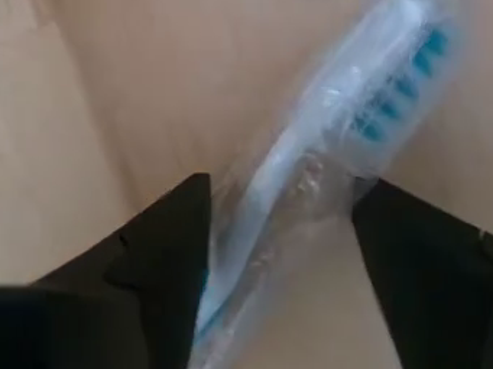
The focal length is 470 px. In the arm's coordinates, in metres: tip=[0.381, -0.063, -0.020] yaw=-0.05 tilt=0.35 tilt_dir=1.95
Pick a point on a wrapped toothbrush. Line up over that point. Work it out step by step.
Wrapped toothbrush: pixel (357, 148)
Where the gripper would land: (287, 199)
Gap right in the picture ~ 0.014 m
Gap up in the picture ~ 0.015 m
Picture right, in the arm's axes = (cos(yaw), sin(yaw)) = (cos(-0.05), sin(-0.05)) = (0.999, -0.050)
Picture up, in the arm's axes = (-sin(yaw), cos(yaw)) = (0.050, 0.999)
Move = gap right * picture right + gap up * picture up = 0.014 * (0.999, -0.050) + 0.015 * (0.050, 0.999) = (0.015, 0.014) m
Goal = tip + move = (0.381, -0.063) + (0.015, 0.014) = (0.396, -0.049) m
Length of the move = sqrt(0.015**2 + 0.014**2) = 0.021 m
Already lined up (within 0.02 m)? 0.021 >= 0.02, so no
